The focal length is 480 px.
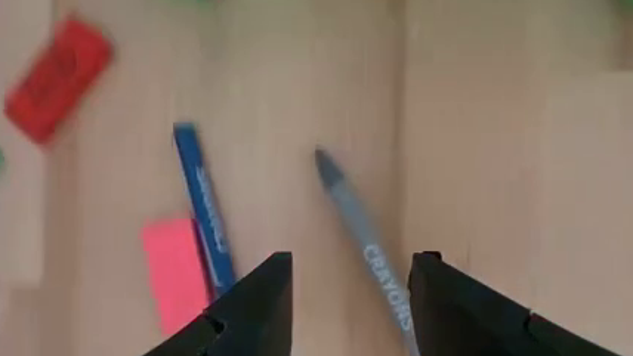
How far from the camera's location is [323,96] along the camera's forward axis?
0.176 m

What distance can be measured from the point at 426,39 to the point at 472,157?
0.148ft

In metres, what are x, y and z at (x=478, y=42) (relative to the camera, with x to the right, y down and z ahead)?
(0.057, -0.048, 0.170)

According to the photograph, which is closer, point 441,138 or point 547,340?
point 547,340

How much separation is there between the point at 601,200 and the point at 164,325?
161 mm

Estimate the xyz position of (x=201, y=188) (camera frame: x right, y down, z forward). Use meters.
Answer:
(-0.042, 0.004, 0.174)

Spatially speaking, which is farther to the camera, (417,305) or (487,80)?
(487,80)

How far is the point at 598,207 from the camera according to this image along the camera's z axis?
0.534 feet

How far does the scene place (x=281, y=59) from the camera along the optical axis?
7.01 inches

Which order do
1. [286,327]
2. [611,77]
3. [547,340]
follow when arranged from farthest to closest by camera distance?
[611,77]
[286,327]
[547,340]

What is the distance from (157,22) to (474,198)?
135 mm

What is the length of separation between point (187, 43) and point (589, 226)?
158mm

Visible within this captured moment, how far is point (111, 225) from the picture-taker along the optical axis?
182 mm

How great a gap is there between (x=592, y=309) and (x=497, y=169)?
0.057 meters

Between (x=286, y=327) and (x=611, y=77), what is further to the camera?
(x=611, y=77)

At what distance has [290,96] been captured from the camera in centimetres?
17.7

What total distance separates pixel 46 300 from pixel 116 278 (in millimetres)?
30

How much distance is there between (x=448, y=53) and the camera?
0.562 feet

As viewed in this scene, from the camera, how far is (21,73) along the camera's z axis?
0.623 ft

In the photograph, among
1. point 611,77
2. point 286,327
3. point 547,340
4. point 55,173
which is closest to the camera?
point 547,340

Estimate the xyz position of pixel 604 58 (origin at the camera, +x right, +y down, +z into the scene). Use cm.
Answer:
(9.9, -4.1, 16.5)

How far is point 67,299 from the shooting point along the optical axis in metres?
0.182

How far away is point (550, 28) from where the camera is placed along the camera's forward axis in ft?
0.550
